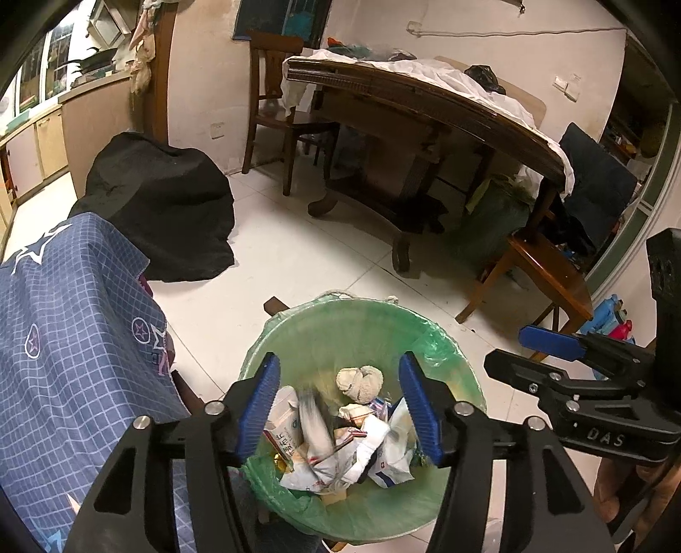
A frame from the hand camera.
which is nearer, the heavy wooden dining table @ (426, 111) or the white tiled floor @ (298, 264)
heavy wooden dining table
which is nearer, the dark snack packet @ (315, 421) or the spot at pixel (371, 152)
dark snack packet @ (315, 421)
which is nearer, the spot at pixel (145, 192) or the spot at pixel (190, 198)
spot at pixel (145, 192)
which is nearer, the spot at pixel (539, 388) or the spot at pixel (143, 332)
spot at pixel (539, 388)
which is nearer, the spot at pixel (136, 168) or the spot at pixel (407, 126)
spot at pixel (407, 126)
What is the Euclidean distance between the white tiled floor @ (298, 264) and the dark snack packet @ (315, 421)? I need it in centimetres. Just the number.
85.5
